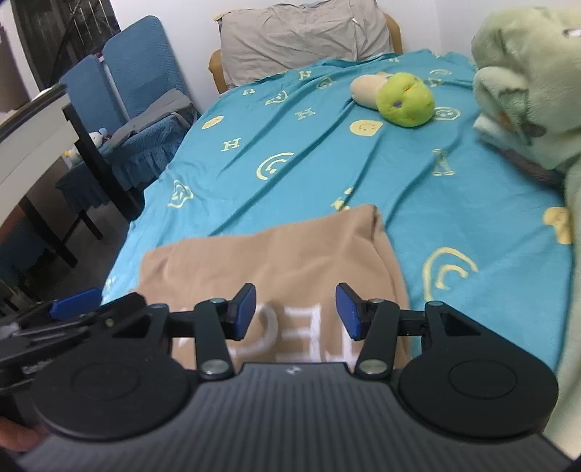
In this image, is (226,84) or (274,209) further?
(226,84)

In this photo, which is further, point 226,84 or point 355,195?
point 226,84

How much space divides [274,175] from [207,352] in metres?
0.361

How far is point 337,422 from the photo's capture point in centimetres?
4.1

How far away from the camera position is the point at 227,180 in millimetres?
445

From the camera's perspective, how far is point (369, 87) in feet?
1.653

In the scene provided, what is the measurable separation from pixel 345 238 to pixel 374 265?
38 millimetres

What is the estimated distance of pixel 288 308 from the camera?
208 millimetres

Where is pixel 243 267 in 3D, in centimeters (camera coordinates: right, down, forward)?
(-4.9, 3.9, 25.1)

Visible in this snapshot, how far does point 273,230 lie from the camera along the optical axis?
0.878ft

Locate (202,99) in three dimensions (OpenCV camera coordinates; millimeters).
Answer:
(-473, -644, 1212)

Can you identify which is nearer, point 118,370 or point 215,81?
point 118,370

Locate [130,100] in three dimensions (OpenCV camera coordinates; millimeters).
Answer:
(-864, -660, 1112)

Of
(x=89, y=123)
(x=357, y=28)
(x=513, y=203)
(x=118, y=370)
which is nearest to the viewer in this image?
(x=118, y=370)

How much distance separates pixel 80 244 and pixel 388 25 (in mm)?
2026

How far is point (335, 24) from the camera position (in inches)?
31.60

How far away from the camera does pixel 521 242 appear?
230 millimetres

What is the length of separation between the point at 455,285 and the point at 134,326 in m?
0.252

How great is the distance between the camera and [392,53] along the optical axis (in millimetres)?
845

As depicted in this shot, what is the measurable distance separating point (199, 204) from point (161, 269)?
0.521 feet

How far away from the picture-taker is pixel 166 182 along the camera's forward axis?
52.3cm

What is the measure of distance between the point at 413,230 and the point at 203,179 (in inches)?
14.40

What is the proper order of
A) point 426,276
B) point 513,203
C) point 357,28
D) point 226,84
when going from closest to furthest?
point 426,276
point 513,203
point 357,28
point 226,84
